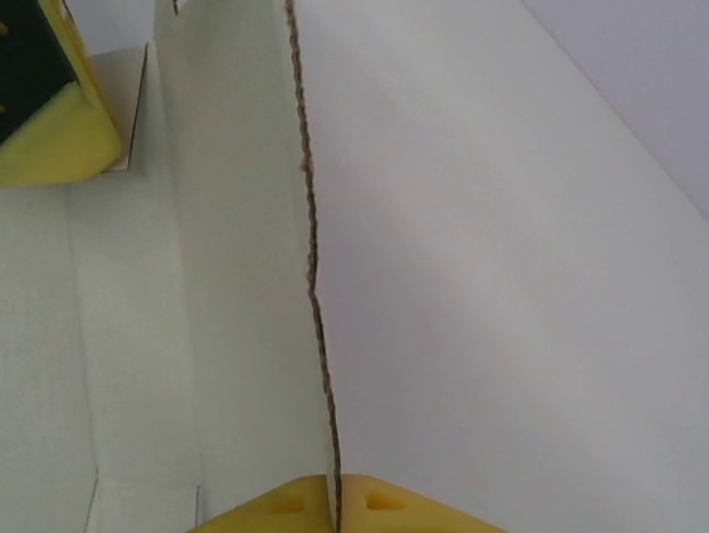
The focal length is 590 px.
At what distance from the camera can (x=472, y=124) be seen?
386 mm

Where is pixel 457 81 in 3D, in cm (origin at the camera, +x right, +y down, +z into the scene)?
(6.9, -12.4, 39.9)

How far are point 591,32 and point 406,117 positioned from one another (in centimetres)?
21.9

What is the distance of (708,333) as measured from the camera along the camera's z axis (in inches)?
16.76

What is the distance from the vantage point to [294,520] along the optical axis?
7.4 centimetres

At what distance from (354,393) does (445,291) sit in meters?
0.08

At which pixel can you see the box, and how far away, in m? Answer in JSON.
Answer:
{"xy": [487, 315], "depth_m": 0.322}

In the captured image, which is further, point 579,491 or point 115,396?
point 579,491

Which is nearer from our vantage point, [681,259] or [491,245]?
[491,245]

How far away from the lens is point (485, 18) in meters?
0.45

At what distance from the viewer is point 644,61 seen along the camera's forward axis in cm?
46.2

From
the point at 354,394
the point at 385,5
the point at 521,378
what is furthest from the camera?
the point at 385,5

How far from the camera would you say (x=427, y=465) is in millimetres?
263

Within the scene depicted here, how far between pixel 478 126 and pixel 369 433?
22.6cm

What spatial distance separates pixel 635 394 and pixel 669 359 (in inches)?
2.10

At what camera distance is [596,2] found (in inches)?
18.16

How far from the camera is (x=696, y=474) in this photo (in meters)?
0.35

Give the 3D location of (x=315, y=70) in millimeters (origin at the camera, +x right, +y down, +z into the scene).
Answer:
(-22, -111, 333)
